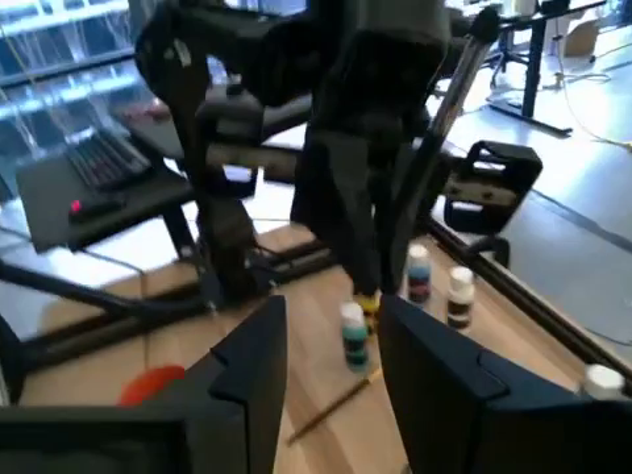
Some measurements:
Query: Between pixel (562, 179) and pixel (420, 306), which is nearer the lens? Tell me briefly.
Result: Measured from the camera, the closer of pixel (420, 306) and pixel (562, 179) is pixel (420, 306).
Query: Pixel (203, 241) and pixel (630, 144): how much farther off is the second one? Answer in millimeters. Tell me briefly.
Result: The additional distance from the camera to pixel (630, 144), beyond pixel (203, 241), is 1963 mm.
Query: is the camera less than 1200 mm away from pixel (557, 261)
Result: nope
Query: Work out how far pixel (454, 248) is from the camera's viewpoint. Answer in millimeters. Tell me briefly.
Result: The depth of pixel (454, 248) is 737 mm.
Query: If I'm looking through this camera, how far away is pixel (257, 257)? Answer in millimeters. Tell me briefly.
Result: Seen from the camera, pixel (257, 257) lies at a depth of 767 mm.
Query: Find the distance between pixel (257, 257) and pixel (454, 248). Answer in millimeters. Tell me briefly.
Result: Measured point to point, pixel (257, 257) and pixel (454, 248) are 344 mm apart.
